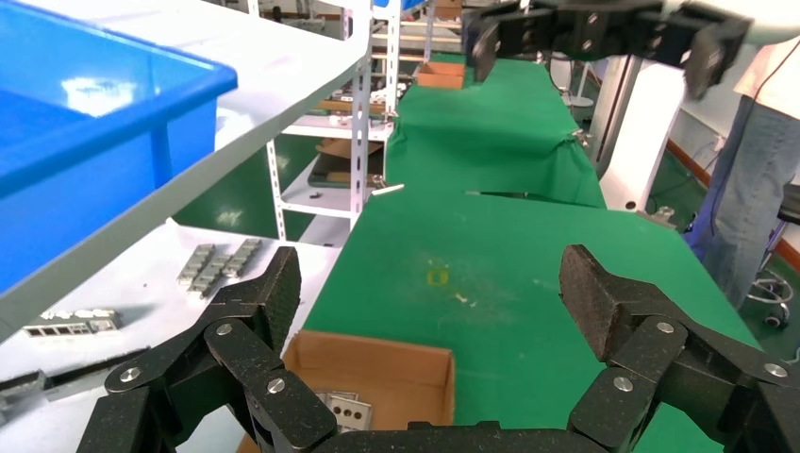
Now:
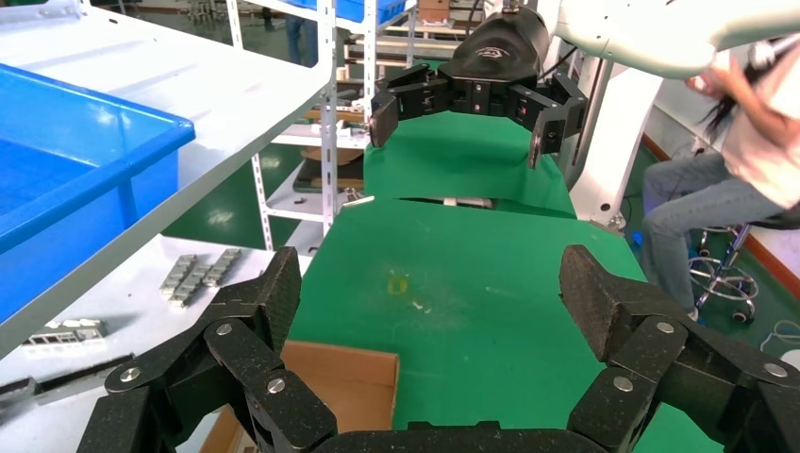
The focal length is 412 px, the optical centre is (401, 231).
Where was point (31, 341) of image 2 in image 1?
[41, 331]
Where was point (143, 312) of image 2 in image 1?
[160, 303]
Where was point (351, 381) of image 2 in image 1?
[396, 380]
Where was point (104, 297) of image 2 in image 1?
[117, 287]
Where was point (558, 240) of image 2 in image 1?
[603, 232]
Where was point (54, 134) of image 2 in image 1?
[70, 85]
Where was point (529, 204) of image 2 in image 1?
[558, 198]
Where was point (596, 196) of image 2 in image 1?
[622, 194]
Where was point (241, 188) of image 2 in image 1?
[253, 181]
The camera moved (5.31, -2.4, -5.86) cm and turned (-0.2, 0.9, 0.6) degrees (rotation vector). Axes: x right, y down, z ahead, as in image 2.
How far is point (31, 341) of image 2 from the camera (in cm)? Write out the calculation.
Match in image 1: (41, 331)
Lens distortion: small
Without the rotation = (41, 331) rotated by (0.2, -0.9, -0.6) degrees = (31, 335)
Parallax in y = 335 - 341 = -6 px, too small to triangulate
Estimated depth ≈ 68.3 cm
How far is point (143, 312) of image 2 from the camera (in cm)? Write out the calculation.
Match in image 1: (160, 303)
Lens distortion: small
Without the rotation = (160, 303) rotated by (0.2, -0.9, -0.6) degrees = (152, 305)
Parallax in x = 152 - 143 = 9 px, too small to triangulate
Estimated depth ≈ 77.9 cm
